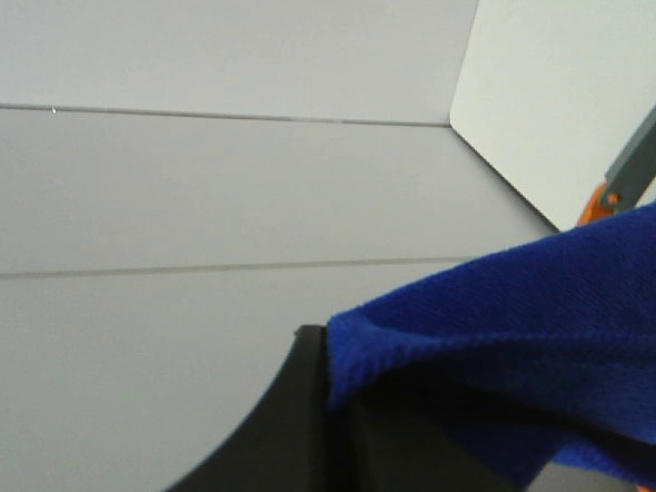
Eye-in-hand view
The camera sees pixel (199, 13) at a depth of 0.85 meters.
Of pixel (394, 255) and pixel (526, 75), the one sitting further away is pixel (526, 75).
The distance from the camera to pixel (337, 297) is 0.64 meters.
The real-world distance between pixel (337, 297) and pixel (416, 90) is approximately 0.56 meters.
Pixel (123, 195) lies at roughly 0.74 meters from the camera.
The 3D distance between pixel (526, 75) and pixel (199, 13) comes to 0.51 meters.
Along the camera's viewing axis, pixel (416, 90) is 1.04 meters out.
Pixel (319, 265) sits 0.68 meters from the camera.
